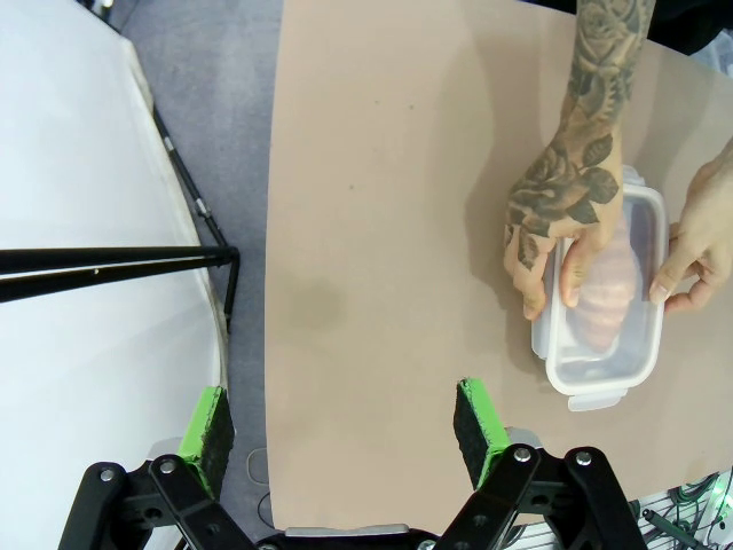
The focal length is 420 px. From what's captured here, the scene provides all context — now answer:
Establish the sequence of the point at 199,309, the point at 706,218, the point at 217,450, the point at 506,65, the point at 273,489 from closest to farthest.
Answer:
the point at 217,450 → the point at 706,218 → the point at 506,65 → the point at 273,489 → the point at 199,309

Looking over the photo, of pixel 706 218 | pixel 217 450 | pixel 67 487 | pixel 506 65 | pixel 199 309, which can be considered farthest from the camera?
pixel 199 309

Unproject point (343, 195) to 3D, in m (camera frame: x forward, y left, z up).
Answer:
(0.376, 0.013, 0.081)

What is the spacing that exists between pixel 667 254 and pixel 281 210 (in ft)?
1.210

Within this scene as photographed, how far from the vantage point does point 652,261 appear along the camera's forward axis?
32.7cm

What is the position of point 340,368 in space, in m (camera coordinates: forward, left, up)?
(0.392, 0.016, -0.081)

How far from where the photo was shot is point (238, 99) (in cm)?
119.5

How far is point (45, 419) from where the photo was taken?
52.9 centimetres

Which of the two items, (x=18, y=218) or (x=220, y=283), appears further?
(x=220, y=283)

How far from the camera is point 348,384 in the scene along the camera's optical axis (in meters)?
0.394

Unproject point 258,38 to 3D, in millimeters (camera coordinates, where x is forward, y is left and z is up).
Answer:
(1174, 325, 804)

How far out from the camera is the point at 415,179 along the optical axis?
0.375 meters

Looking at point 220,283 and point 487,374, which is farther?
point 220,283

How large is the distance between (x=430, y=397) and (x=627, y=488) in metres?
0.311

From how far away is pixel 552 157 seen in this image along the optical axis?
28.5 cm

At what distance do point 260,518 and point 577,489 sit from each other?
1.533 meters

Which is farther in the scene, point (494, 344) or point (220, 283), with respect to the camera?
point (220, 283)

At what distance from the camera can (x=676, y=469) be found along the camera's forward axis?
1.332 ft

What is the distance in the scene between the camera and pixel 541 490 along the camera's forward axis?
91 millimetres

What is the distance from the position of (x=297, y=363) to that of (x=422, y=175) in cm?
21.3

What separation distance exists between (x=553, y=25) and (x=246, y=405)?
1292 millimetres

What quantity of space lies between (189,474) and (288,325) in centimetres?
30.2

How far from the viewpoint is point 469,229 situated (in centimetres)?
38.0
